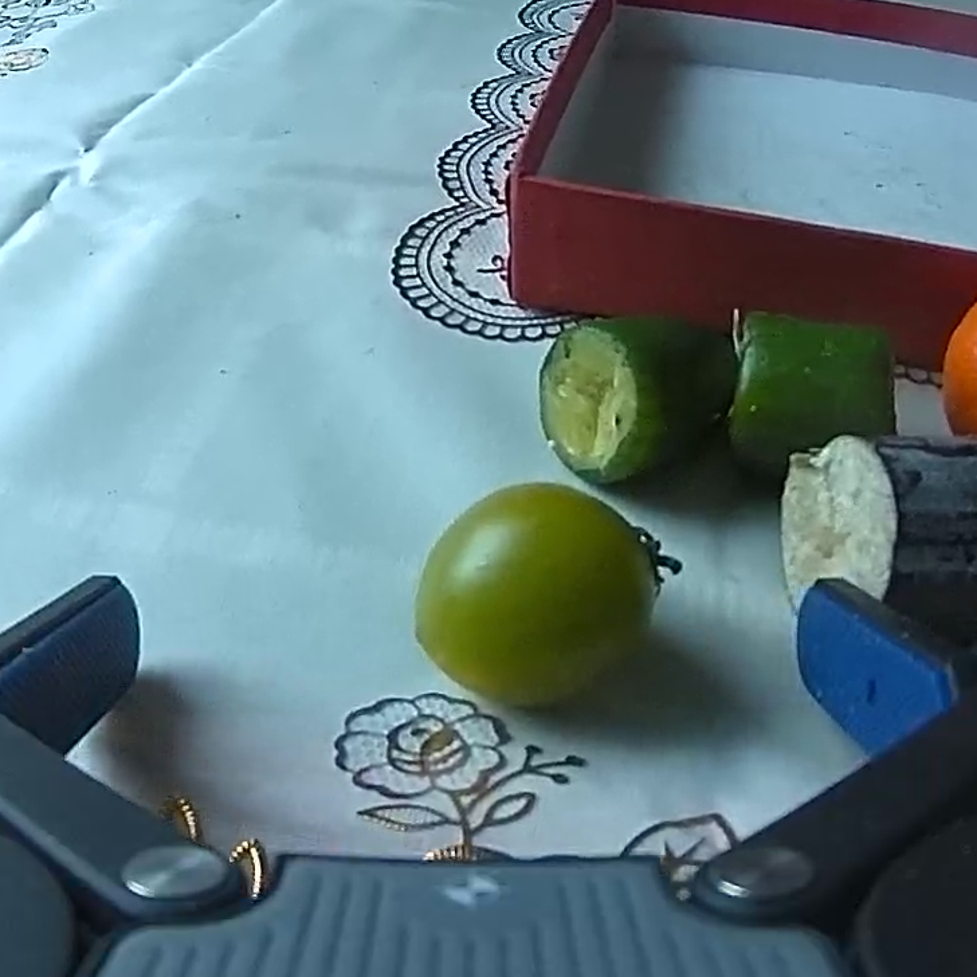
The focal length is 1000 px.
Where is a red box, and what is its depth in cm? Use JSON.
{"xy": [725, 148], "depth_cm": 30.7}
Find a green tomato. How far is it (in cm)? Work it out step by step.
Pixel: (538, 591)
Edges: (465, 687), (604, 503)
Span in the image = sqrt((604 - 465)^2 + (687 - 503)^2) = 231 px
True span: about 3.4 cm
Depth = focal length * true span / span in the image = 1000 * 3.4 / 231 = 14.7 cm
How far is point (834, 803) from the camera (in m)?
0.069
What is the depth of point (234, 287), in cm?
24.8
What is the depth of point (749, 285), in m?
0.214
